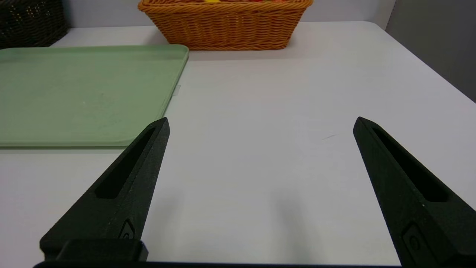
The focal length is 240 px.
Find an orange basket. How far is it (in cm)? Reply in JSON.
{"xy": [237, 25], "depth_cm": 40.7}
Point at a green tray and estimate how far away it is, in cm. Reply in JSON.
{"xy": [84, 95], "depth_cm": 34.7}
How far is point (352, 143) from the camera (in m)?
0.26
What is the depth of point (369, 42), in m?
0.46
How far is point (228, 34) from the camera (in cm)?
42.5
